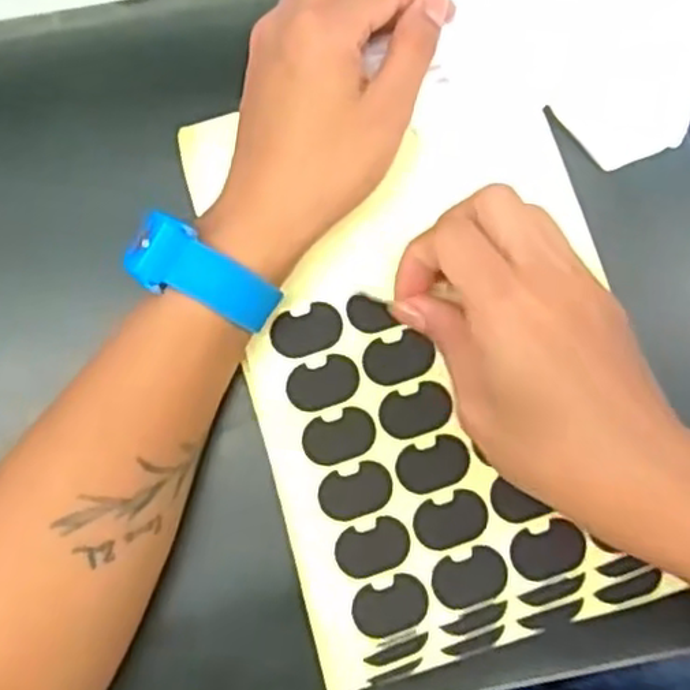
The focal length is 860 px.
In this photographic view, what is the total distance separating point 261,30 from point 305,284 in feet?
0.34

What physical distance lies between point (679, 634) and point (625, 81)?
22.3 centimetres

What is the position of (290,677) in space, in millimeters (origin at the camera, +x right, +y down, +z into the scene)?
(-21, 124, 357)

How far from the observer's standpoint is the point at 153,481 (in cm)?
31.7

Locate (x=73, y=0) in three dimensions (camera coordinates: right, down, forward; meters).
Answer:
(-0.120, -0.152, 0.357)

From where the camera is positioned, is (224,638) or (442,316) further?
(224,638)

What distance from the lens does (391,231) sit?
35.2cm

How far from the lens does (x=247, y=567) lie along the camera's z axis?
0.36 m

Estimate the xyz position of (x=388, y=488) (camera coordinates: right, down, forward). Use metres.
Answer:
(0.017, 0.053, 0.354)

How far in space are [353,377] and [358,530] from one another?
0.06 meters

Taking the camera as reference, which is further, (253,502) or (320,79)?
(253,502)

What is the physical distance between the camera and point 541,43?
35.4cm

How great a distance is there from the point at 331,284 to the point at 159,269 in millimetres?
73

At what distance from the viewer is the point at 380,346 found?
0.35m

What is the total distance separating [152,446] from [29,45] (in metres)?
0.18

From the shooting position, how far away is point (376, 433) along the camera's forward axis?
0.35 m

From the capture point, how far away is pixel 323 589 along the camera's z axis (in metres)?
0.35

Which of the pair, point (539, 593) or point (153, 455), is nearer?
point (153, 455)

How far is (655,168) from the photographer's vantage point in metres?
0.36

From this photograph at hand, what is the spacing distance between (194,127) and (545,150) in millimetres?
150

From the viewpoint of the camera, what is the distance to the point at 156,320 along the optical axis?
0.31 metres
